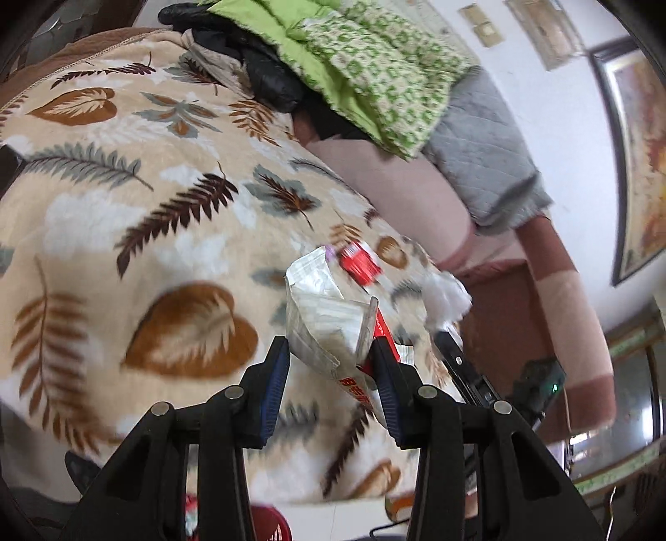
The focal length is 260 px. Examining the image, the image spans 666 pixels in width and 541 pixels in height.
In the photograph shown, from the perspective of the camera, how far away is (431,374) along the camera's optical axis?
0.567 m

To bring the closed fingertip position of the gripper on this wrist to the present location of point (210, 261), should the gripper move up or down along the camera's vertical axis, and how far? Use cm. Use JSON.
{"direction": "up", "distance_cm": 5.4}

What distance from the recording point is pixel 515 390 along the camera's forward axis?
0.717 feet

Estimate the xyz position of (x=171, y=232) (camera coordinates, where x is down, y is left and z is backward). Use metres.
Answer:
(-0.054, 0.192, -0.260)

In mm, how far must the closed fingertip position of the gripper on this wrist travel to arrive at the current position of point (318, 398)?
229

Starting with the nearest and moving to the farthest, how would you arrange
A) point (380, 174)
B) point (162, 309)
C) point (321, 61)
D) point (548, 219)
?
point (162, 309), point (321, 61), point (380, 174), point (548, 219)

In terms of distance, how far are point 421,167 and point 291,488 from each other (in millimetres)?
830

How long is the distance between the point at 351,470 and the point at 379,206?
0.673 m

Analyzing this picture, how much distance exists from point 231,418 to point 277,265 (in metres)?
0.317

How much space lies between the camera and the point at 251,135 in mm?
450

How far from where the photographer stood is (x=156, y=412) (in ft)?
0.197

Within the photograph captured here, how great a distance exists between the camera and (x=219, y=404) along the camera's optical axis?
0.069 m

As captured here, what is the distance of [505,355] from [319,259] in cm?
91.7

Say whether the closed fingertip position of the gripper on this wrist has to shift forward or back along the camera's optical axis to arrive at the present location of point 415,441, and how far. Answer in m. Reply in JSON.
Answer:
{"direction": "back", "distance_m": 0.068}

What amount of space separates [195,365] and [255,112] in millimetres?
518

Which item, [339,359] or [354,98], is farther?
[354,98]

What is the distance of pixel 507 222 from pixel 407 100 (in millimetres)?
617

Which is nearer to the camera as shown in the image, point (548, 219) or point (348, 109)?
point (348, 109)

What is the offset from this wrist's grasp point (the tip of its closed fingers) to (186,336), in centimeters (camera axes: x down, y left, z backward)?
(2.7, 15.1, -10.2)

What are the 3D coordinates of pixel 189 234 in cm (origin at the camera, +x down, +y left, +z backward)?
(-5.3, 17.6, -28.0)

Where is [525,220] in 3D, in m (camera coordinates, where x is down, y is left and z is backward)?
(-0.220, -0.752, -0.769)

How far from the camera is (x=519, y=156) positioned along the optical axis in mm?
671

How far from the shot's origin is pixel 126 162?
0.751ft

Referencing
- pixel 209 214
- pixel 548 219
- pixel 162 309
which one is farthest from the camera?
pixel 548 219

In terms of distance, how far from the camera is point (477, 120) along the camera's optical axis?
23.72 inches

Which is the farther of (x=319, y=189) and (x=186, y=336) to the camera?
(x=319, y=189)

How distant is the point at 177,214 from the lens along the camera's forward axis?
10.77 inches
